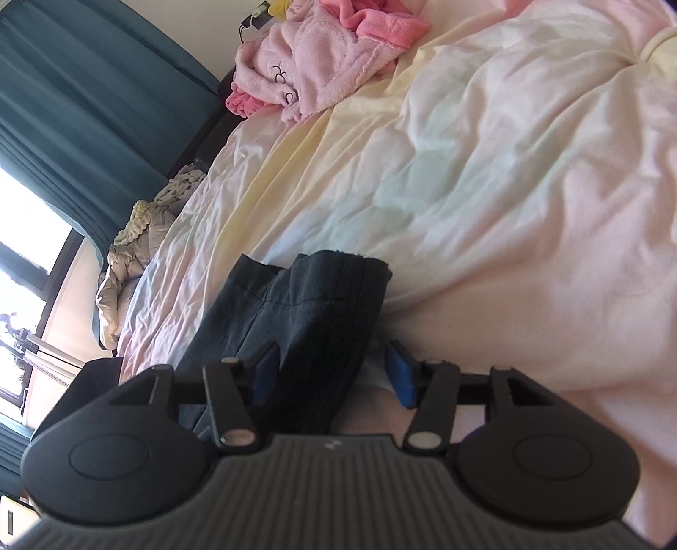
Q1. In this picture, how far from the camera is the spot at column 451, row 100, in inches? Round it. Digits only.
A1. 9

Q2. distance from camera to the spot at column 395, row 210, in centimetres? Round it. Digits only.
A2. 23

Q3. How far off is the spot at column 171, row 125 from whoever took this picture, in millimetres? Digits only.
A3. 1469

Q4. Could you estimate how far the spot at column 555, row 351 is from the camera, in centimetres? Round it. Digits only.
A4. 11

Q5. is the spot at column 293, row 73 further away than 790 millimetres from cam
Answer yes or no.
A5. No.

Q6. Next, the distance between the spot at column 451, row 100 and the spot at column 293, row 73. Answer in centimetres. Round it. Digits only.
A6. 39

